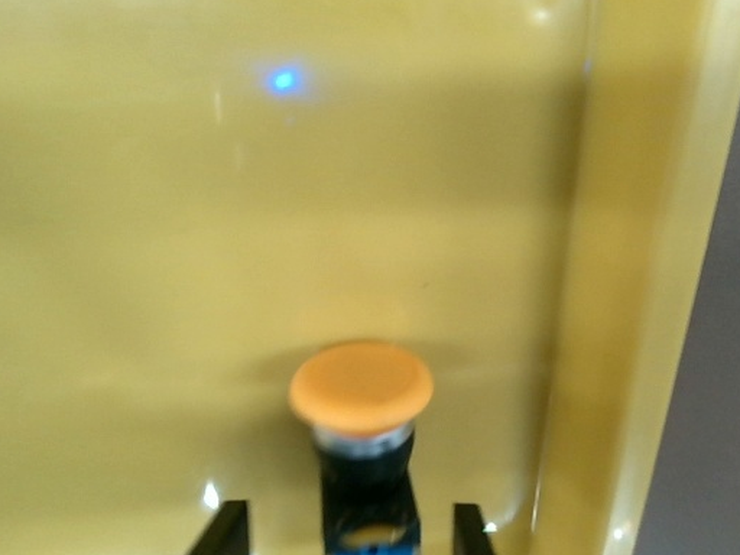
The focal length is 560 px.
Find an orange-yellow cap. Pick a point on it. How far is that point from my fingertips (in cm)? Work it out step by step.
Where the fingertips would meet: pixel (355, 532), depth ≈ 16.4 cm
Orange-yellow cap: pixel (362, 388), depth ≈ 15.6 cm
Forward = object depth − fingertip depth = 15.6 − 16.4 = -0.8 cm
Right of the fingertips ≈ 0.2 cm
Down from the fingertips ≈ -4.3 cm
Total distance = √(forward² + right² + down²) = √((-0.8)² + 0.2² + (-4.3)²) = 4.4 cm
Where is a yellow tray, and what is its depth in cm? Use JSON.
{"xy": [201, 182], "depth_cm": 14.5}
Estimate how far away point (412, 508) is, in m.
0.16
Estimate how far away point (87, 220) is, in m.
0.14
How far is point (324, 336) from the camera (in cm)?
17.0
